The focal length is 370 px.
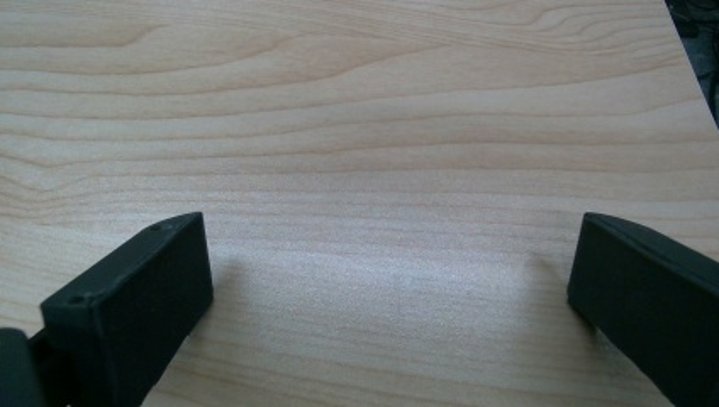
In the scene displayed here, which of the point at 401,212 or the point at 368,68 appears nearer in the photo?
the point at 401,212

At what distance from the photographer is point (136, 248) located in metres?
0.069

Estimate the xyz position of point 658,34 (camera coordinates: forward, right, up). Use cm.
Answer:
(14.2, 11.7, 6.6)

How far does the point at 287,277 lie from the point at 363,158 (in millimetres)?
43

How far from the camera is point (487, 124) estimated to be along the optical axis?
4.80 inches

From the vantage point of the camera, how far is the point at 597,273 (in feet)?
0.254

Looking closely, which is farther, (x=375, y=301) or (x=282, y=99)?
(x=282, y=99)

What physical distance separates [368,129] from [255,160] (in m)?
0.038

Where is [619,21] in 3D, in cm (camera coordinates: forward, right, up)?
(14.5, 10.4, 7.3)

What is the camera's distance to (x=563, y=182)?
11.2 centimetres

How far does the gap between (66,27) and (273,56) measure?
0.275ft

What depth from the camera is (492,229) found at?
0.345 ft

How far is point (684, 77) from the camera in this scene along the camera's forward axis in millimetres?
132

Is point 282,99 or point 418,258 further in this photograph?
point 282,99

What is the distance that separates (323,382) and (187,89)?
0.347 ft

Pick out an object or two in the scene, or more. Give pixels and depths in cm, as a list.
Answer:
- wooden table [356, 128]: 12.1 cm

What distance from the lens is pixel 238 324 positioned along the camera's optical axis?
3.67 inches

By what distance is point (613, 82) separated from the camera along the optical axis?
0.131 meters
